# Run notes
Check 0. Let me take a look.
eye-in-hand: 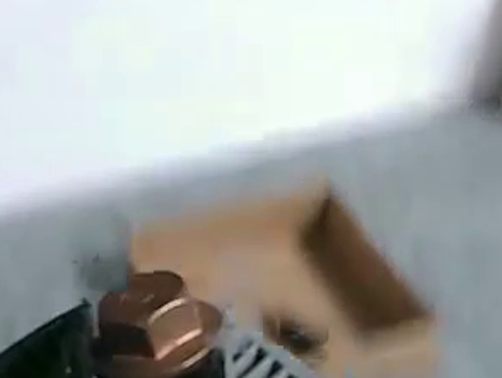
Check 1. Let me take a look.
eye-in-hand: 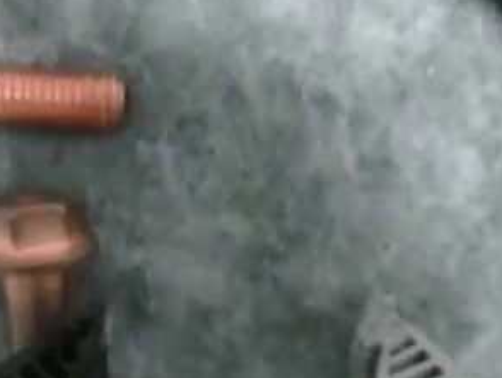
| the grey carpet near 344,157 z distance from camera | 117 millimetres |
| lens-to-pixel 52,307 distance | 116 millimetres |
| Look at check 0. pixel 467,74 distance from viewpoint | 719 millimetres |
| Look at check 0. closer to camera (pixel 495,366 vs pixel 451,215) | Pixel 495,366 |
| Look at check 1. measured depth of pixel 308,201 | 117 millimetres |
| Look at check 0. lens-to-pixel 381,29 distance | 642 millimetres |
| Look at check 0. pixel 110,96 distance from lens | 564 millimetres |
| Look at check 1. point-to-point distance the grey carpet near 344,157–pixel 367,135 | 5 millimetres |
